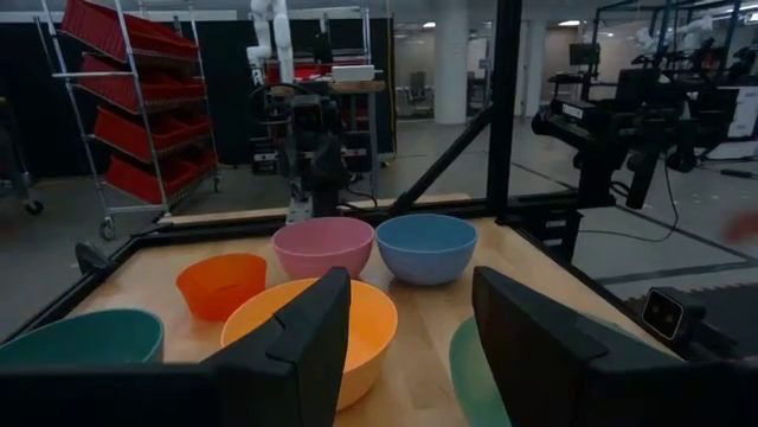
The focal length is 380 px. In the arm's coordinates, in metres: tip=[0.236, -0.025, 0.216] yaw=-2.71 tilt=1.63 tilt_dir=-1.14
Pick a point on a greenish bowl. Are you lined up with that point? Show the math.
Greenish bowl: at (111, 337)
Where the gripper would land, going straight down: below the picture
Error right in the picture ≈ -0.293 m
Error up in the picture ≈ 0.238 m
Picture right, in the arm's axes = (cos(yaw), sin(yaw)) = (cos(-2.71), sin(-2.71)) = (-0.908, -0.418)
Picture up, in the arm's axes = (-sin(yaw), cos(yaw)) = (0.418, -0.908)
Move = error right * picture right + error up * picture up = -0.293 * (-0.908, -0.418) + 0.238 * (0.418, -0.908) = (0.366, -0.094) m
New position = tip + move = (0.236, -0.025) + (0.366, -0.094) = (0.602, -0.119) m
Length of the move = sqrt(0.366^2 + (-0.094)^2) = 0.378 m
Lined up (within 0.02 m)? 0.378 >= 0.02, so no
